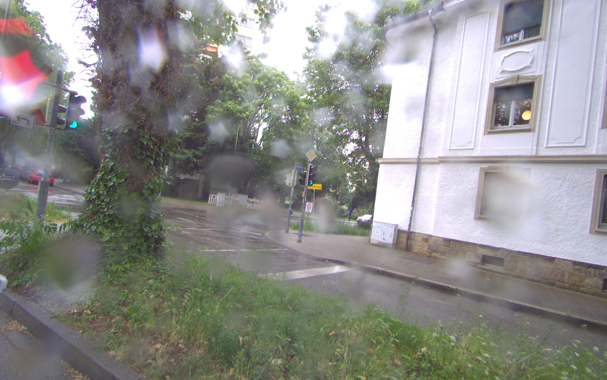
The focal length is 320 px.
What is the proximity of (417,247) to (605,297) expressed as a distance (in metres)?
5.76

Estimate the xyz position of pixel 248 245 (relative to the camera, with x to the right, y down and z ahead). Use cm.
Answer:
(-181, 178, 1048)

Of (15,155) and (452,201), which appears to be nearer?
(452,201)

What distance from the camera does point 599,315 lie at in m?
6.76

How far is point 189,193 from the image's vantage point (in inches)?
1894

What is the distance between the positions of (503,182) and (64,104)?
13.0 m

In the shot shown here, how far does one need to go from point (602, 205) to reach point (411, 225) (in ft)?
19.6

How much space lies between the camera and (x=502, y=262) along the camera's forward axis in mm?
10697

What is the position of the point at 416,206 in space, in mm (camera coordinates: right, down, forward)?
(4811, 664, 13454)

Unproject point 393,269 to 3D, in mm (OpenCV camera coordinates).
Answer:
(2606, 2214, 9105)

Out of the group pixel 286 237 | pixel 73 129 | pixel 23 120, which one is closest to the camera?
pixel 23 120

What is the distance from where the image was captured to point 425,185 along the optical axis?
43.5 feet

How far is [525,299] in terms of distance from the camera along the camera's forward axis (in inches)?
289

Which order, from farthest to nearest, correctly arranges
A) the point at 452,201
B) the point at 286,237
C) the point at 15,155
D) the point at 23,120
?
the point at 15,155, the point at 286,237, the point at 452,201, the point at 23,120

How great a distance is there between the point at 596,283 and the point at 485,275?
2.72 metres

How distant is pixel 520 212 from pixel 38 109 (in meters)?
13.9

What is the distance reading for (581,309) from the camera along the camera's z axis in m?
7.01

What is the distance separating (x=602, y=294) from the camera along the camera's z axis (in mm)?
8707

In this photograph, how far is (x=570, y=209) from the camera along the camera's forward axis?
954cm

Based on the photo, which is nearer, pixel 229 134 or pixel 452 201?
pixel 452 201

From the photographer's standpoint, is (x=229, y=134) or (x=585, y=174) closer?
(x=585, y=174)

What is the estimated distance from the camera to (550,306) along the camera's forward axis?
7.01 m

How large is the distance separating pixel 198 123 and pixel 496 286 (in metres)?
33.6
